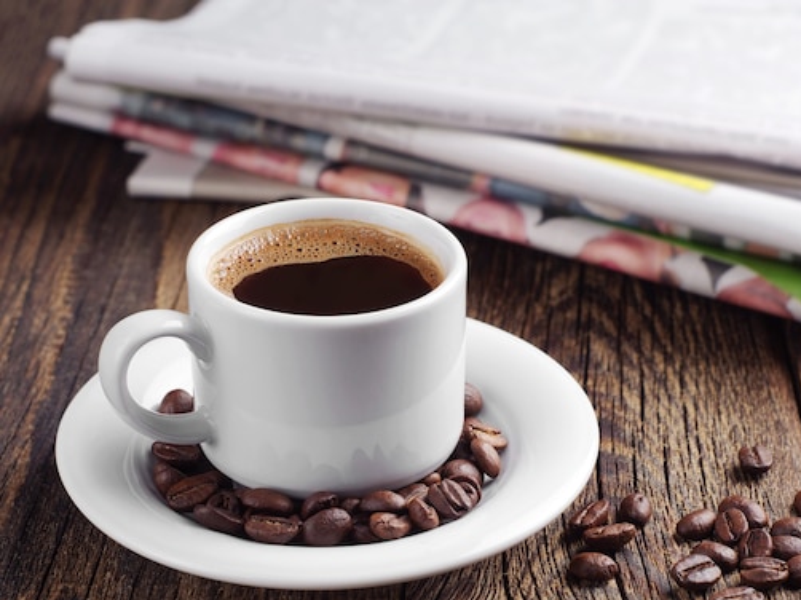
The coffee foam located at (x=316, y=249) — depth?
The camera is 46.8 cm from the coffee foam located at (x=316, y=249).
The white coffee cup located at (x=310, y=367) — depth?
The camera is 43.0 cm from the white coffee cup located at (x=310, y=367).
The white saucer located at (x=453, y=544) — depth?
The camera is 42.3 cm from the white saucer located at (x=453, y=544).
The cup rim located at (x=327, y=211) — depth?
The camera is 47.0 cm from the cup rim located at (x=327, y=211).
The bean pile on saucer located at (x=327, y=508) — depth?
The camera is 44.2 cm from the bean pile on saucer located at (x=327, y=508).
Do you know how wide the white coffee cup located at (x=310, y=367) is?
Just about 7.9 cm.
